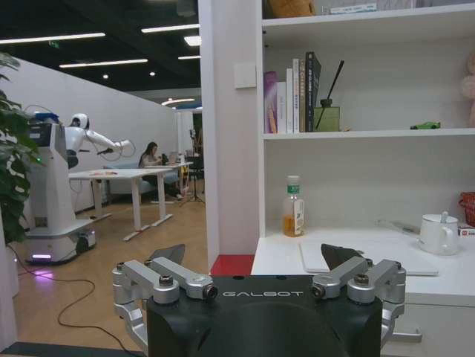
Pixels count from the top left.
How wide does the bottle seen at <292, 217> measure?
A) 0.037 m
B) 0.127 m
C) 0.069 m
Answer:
C
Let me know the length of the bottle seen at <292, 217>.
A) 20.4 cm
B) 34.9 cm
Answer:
A
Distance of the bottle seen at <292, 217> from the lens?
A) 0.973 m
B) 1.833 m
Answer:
A
